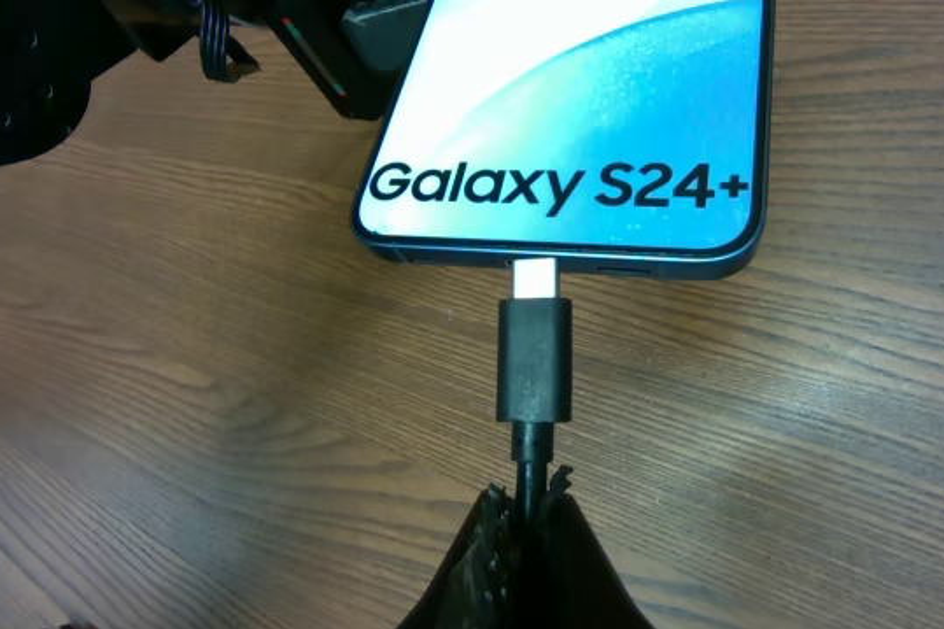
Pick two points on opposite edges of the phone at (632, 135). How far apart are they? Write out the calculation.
Actual size ≈ 7.3 cm
Opposite edges: (384, 125), (767, 141)
Size in pixels = √((767 - 384)² + (141 - 125)²) = 383 px
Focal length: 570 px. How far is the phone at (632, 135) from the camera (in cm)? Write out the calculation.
Distance from the camera = focal length · actual size / size in pixels = 570 · 7.3 / 383 = 10.9 cm
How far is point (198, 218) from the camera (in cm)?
47.2
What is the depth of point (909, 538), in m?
0.24
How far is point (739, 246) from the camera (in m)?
0.09
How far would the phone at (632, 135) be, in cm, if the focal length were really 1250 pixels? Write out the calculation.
Distance from the camera = focal length · actual size / size in pixels = 1250 · 7.3 / 383 = 23.8 cm
